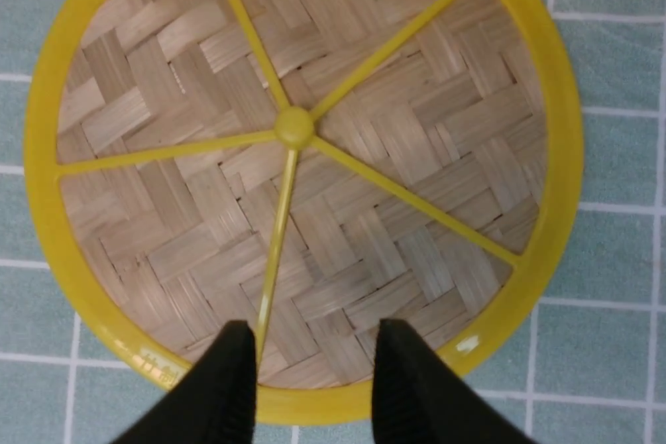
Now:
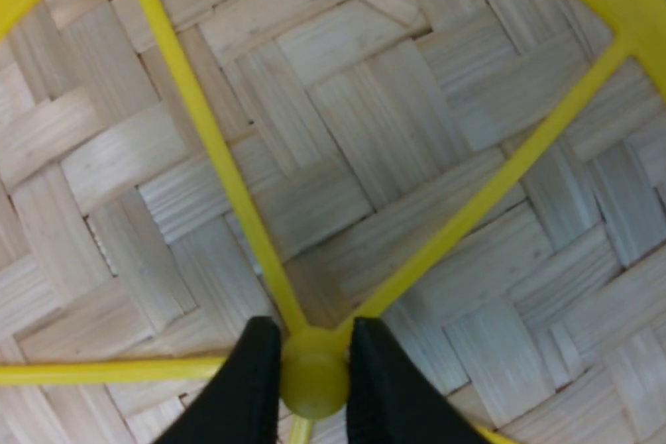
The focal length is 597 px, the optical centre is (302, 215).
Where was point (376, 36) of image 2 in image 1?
out of view
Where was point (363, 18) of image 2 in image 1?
out of view
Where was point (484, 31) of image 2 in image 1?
out of view
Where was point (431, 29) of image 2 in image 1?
out of view
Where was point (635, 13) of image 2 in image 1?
out of view
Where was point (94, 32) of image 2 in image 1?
out of view
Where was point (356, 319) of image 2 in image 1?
on the gripper
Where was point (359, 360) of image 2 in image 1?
on the gripper
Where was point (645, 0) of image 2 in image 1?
out of view
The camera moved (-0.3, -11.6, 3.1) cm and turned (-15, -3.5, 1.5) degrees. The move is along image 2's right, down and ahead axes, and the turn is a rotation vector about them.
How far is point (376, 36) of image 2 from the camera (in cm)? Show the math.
Match in image 1: out of view, so can't triangulate
Depth ≈ 14.9 cm
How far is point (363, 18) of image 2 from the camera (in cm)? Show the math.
Match in image 1: out of view, so can't triangulate
Depth ≈ 14.9 cm
